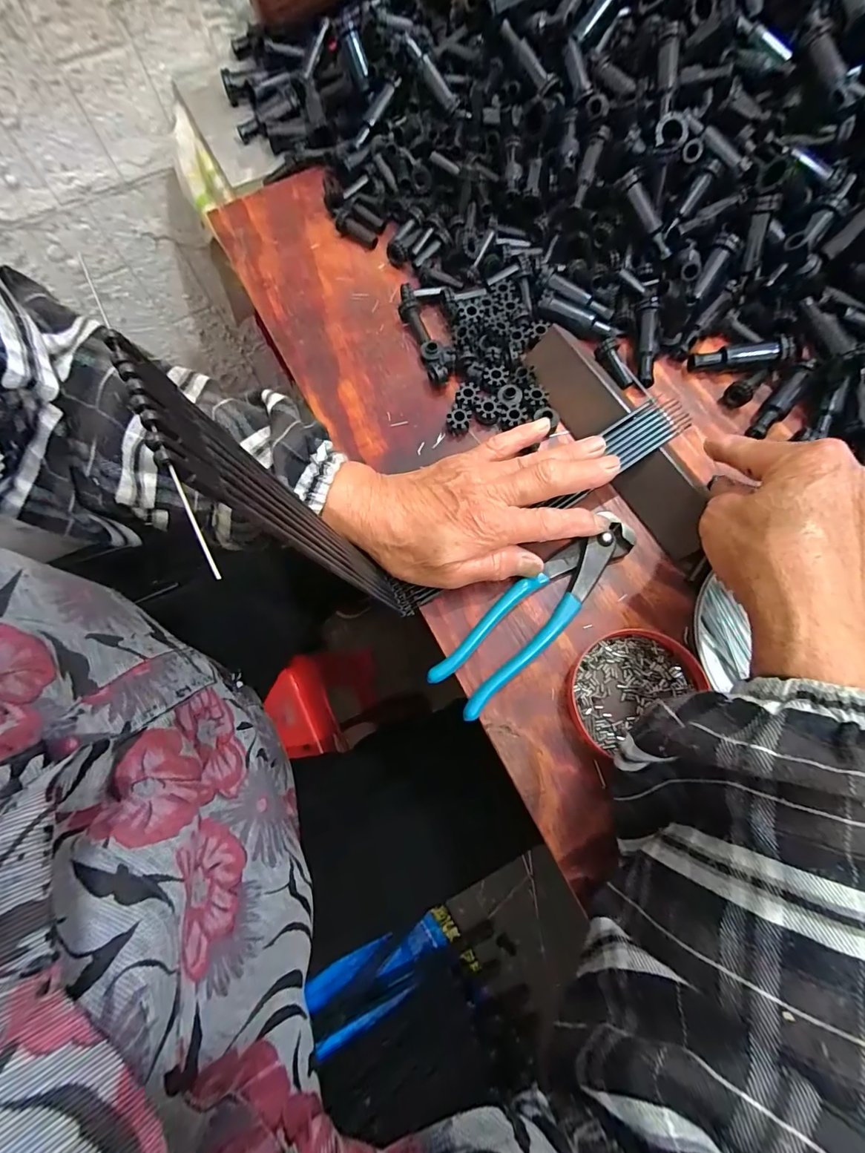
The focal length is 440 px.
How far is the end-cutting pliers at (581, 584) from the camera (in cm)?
28.7
